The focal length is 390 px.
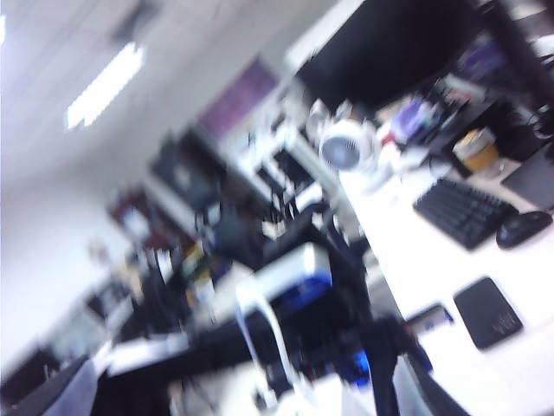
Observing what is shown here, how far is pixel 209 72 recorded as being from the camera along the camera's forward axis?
5259 mm

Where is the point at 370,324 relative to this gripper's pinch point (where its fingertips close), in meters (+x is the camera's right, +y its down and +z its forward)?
(0.072, 0.046, 0.182)

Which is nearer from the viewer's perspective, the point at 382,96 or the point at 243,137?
the point at 382,96

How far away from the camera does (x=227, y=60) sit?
5.241m

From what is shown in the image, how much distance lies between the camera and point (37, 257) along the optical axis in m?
3.591

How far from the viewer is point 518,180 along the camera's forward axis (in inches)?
37.49

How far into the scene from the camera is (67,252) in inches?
148.87

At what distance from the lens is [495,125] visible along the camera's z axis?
1125 millimetres

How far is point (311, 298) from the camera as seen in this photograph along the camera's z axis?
310 millimetres

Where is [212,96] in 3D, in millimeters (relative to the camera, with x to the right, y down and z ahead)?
(-934, -1478, 5299)

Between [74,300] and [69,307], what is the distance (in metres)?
0.078

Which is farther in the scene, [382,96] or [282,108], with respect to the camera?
[282,108]

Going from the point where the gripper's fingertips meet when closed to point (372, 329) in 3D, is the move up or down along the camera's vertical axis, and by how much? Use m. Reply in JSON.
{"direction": "down", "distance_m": 0.049}

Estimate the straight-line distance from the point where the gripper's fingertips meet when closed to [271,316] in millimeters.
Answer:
193

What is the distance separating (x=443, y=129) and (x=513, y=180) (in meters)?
0.324

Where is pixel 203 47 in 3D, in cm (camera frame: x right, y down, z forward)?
(-100.9, -205.7, 510.3)

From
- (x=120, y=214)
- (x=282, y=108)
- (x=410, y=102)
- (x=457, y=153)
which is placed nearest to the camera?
(x=457, y=153)

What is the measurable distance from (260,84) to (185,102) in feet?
3.368

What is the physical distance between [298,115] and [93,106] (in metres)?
2.477

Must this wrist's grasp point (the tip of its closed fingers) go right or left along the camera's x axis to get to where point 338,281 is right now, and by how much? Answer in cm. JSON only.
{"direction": "right", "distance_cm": 6.2}

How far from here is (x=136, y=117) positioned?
4944 millimetres

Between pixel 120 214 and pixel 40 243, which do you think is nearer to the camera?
pixel 40 243

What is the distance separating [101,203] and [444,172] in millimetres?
3954

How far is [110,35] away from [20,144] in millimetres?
1245

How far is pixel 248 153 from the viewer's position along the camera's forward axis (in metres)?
5.297

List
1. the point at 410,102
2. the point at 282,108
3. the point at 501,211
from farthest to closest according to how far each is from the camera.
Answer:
the point at 282,108 → the point at 410,102 → the point at 501,211

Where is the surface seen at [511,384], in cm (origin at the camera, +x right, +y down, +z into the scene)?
(33.8, 26.2, 58.1)
